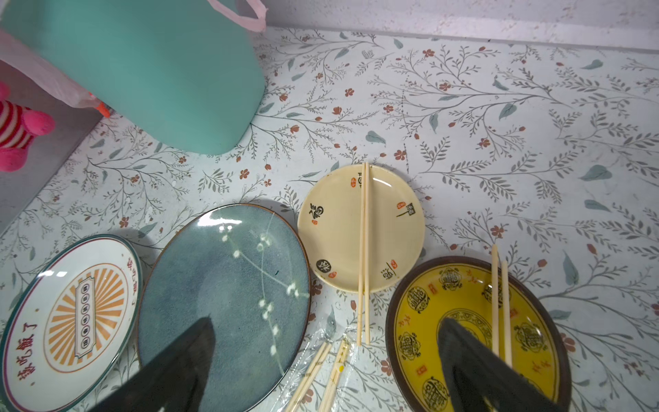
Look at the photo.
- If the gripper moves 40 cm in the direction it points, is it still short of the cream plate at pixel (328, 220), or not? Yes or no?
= no
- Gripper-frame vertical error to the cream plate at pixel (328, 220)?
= down by 6.9 cm
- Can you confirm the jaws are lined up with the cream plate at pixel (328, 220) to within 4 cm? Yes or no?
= no
